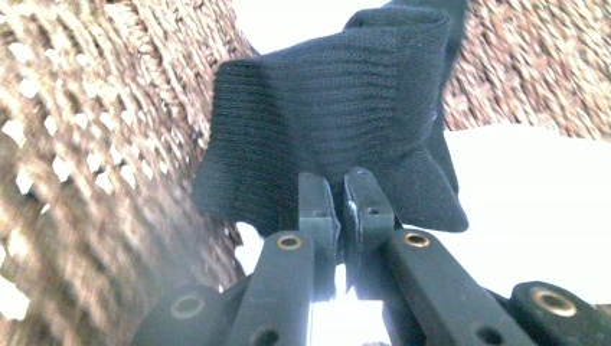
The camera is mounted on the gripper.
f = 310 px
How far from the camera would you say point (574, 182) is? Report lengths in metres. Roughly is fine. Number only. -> 0.14
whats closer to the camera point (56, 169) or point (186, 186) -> point (56, 169)
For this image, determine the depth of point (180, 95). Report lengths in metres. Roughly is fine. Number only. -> 0.16
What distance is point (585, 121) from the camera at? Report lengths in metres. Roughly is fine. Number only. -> 0.14
